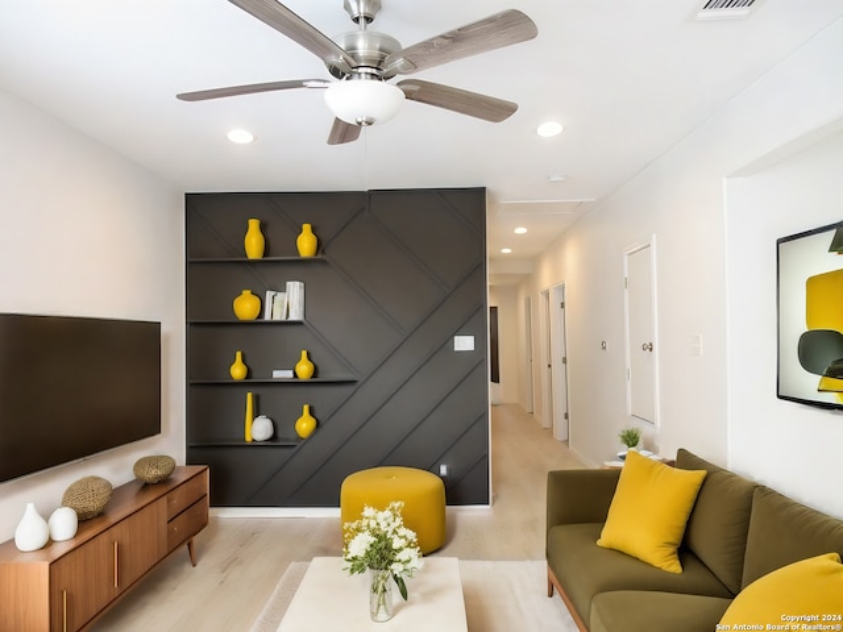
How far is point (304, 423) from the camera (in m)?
4.520
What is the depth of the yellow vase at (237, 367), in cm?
456.6
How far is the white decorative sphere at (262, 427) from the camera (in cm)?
452.0
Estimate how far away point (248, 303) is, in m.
4.559
